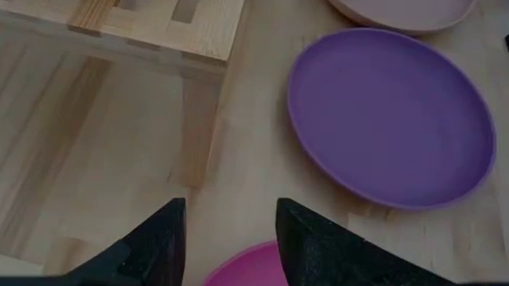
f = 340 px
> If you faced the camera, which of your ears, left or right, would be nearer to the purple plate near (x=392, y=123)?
left
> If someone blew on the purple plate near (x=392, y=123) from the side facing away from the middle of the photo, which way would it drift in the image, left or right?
left
